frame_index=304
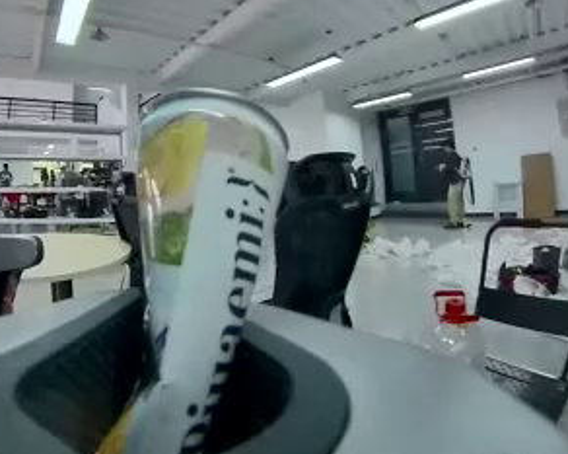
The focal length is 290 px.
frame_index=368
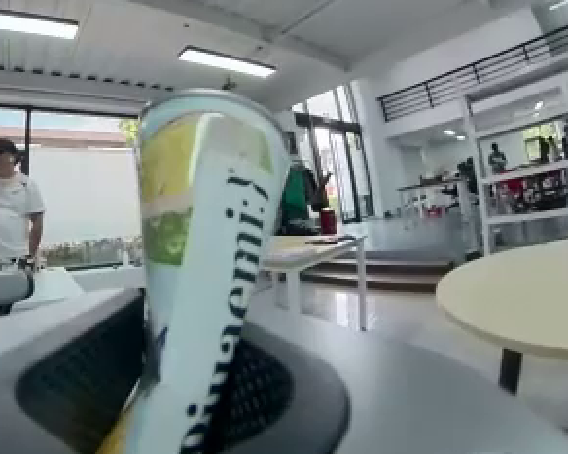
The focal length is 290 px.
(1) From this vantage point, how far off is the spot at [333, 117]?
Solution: ~5.5 m.
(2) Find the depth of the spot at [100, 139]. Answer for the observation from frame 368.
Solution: ~3.3 m.
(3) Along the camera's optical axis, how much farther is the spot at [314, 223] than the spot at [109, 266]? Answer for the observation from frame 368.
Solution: ~2.2 m.
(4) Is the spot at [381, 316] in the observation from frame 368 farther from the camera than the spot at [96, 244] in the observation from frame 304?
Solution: Yes.
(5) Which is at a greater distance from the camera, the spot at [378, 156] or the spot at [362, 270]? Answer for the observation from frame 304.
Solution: The spot at [378, 156].
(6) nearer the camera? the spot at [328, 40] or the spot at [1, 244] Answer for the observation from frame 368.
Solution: The spot at [1, 244].
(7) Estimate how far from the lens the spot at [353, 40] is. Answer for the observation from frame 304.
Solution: ~3.6 m.
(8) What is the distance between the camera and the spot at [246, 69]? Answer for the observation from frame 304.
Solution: ~4.1 m.
